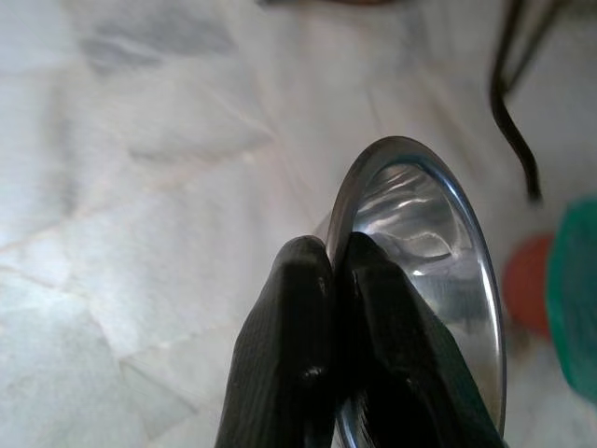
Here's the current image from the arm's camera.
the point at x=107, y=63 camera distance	67.3 cm.
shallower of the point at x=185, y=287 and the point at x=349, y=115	The point at x=185, y=287.
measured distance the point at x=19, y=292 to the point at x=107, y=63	41.9 cm.
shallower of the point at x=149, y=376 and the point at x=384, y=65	The point at x=149, y=376.
